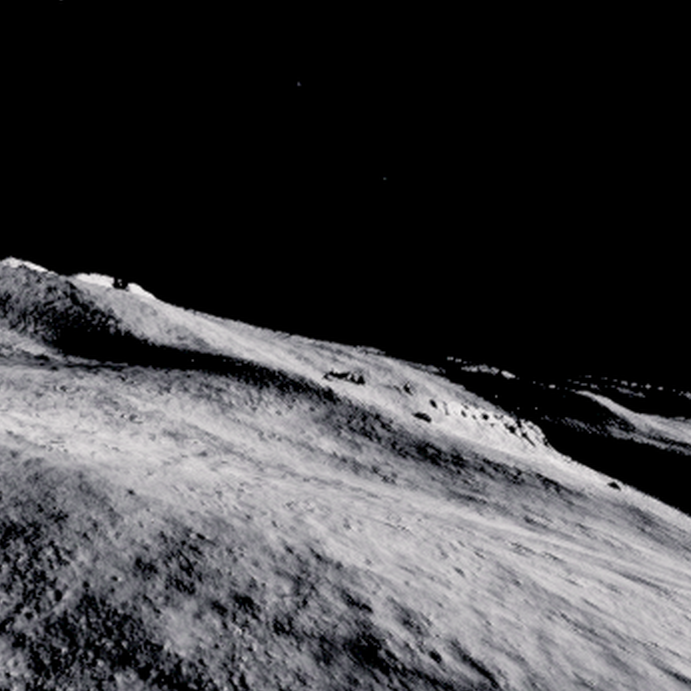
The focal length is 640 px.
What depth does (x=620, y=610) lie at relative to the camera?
52.7 feet

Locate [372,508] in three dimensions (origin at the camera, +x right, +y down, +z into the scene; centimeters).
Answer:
(116, 597, 2365)

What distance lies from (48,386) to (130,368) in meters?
34.0

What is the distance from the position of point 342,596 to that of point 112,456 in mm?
9723

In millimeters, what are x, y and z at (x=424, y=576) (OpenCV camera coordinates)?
(1905, 5283, 14747)

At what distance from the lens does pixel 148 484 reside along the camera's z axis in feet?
55.1

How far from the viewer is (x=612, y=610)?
15.8m

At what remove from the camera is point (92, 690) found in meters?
8.62

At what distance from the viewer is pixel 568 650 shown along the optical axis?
12309 mm

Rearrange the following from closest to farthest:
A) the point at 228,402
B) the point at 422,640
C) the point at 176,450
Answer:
the point at 422,640, the point at 176,450, the point at 228,402

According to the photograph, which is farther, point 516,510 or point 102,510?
point 516,510

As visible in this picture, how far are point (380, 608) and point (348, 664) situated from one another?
2267mm

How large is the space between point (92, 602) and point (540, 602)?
9.88 metres

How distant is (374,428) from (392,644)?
65193mm

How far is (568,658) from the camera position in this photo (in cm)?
1198

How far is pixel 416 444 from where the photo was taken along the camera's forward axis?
71.9 m

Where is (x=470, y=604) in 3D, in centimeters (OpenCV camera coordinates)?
(271, 545, 1347)

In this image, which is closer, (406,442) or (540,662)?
(540,662)

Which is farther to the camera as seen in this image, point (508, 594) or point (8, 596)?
point (508, 594)

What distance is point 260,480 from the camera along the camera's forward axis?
24692 millimetres

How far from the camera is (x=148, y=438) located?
37.5m

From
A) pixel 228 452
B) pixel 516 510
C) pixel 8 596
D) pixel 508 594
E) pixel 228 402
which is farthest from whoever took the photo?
pixel 228 402

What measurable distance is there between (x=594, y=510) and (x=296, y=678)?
54712 mm
